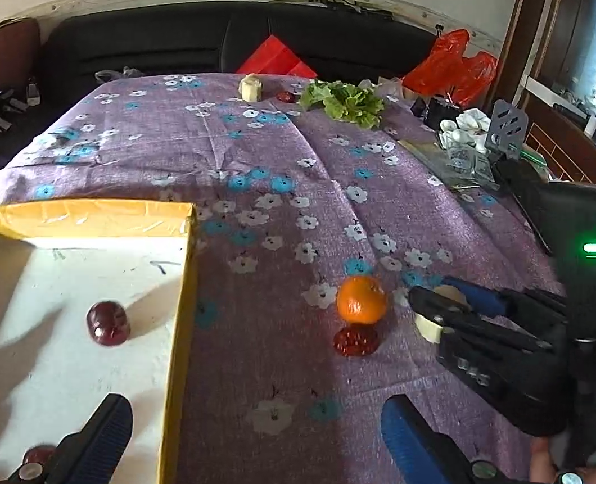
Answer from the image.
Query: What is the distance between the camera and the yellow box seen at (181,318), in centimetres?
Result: Its depth is about 17.6 centimetres.
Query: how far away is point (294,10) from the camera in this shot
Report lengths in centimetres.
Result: It's about 120.1 centimetres away.
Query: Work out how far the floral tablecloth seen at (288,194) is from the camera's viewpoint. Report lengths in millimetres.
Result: The floral tablecloth seen at (288,194) sits about 329 millimetres away.
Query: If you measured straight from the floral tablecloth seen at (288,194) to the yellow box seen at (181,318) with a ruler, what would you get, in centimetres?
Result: Straight line: 18.4 centimetres.
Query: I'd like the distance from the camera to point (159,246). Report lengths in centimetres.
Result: Point (159,246) sits about 25.1 centimetres away.
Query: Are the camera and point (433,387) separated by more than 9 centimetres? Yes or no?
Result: Yes.
